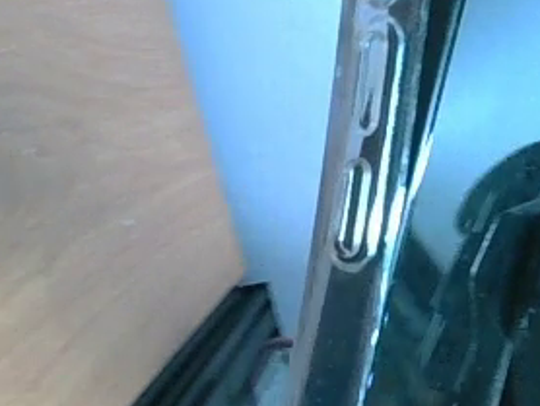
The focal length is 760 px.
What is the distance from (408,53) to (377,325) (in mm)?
32

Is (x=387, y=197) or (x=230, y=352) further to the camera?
(x=230, y=352)

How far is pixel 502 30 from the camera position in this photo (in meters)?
0.103

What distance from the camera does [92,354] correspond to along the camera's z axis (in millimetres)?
396

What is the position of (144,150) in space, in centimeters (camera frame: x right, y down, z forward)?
(-9.0, -3.7, 54.4)

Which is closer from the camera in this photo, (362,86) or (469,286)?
(362,86)

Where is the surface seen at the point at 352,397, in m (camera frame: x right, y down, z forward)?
(0.010, 0.024, 0.095)

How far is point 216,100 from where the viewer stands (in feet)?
2.391

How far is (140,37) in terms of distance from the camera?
0.594 meters

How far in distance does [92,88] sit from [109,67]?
39 mm

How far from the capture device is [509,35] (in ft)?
0.347

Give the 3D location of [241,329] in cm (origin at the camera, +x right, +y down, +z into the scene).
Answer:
(-2.4, 10.7, 63.9)

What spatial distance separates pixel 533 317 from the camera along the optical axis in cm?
14.9

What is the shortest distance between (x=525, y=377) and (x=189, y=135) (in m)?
0.506

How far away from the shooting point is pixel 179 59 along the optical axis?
0.677 meters

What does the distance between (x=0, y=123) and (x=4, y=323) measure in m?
0.102

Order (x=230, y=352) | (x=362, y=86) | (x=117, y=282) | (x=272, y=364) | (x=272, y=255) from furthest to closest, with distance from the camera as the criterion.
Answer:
(x=272, y=255) → (x=272, y=364) → (x=230, y=352) → (x=117, y=282) → (x=362, y=86)

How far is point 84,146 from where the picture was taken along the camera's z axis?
45.0cm

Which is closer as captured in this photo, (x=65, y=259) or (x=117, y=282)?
(x=65, y=259)

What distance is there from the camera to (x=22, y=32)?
0.411 meters

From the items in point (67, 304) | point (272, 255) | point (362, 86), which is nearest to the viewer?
point (362, 86)

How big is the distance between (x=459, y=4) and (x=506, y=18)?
15 millimetres

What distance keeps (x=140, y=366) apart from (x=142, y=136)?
0.176 metres
